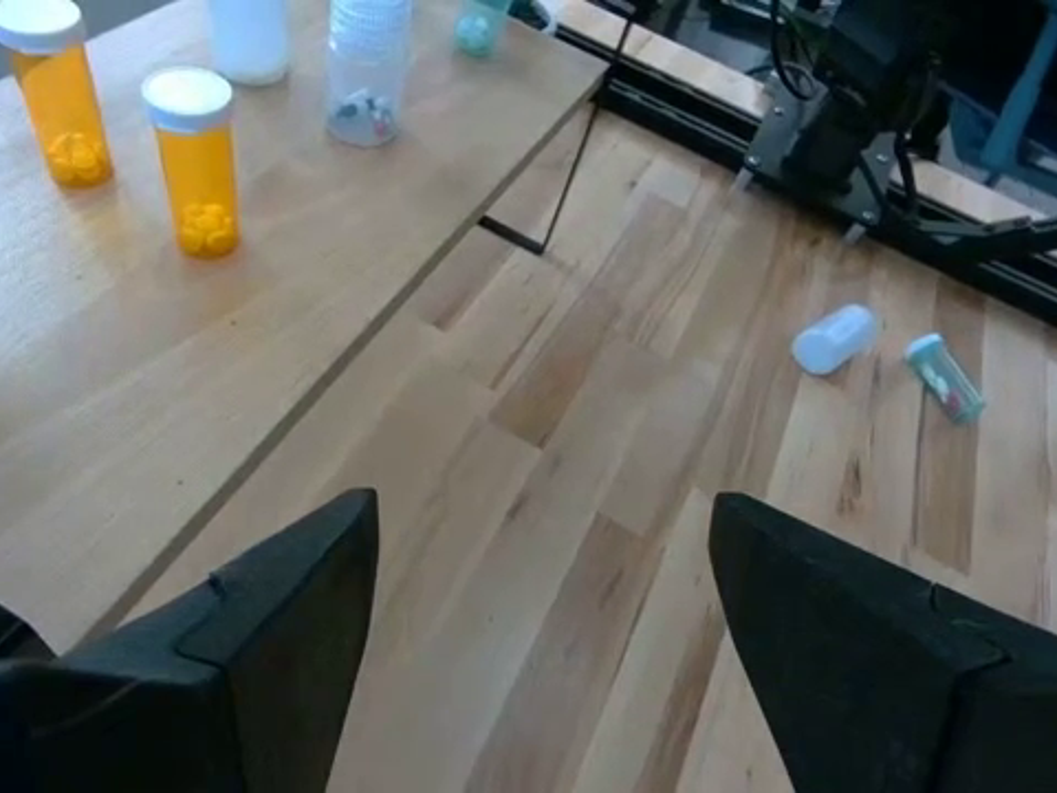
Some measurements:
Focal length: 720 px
[request] Can you estimate how wide the small yellow bottle at 188,95 actually is? Report lengths in inches.
[reply] 1 inch
[request] Work out how far the small yellow bottle at 188,95 is from the camera's viewpoint. Report lengths in inches.
[reply] 9 inches
